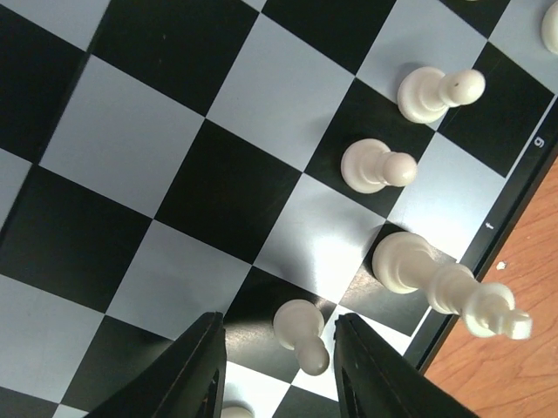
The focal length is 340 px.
Give me the depth of the point at [110, 182]. Report lengths in m. Leave out the unit.
=> 0.091
At what distance from the camera does the board at [131, 131] appear? Report lengths in m. Leave out the unit.
=> 0.090
Give me the range from the camera to the point at [269, 193]. Report lengths in m. Leave out the unit.
=> 0.100
